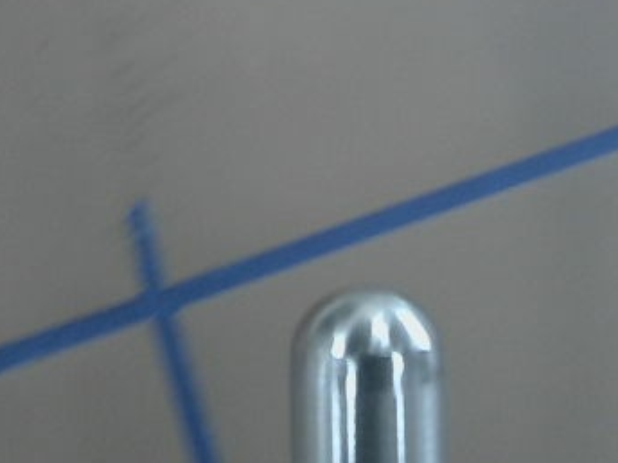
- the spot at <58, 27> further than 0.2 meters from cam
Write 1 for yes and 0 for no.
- 1
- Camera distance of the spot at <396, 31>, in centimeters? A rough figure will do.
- In this image, the depth of the spot at <396, 31> is roughly 33 centimeters.
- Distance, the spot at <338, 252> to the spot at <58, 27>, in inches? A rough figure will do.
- The direct distance between the spot at <338, 252> and the spot at <58, 27> works out to 5 inches.
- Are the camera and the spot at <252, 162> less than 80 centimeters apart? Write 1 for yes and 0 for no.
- 1
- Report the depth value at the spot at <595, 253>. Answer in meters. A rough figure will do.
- From the viewpoint of this photo, the spot at <595, 253> is 0.32 meters away.
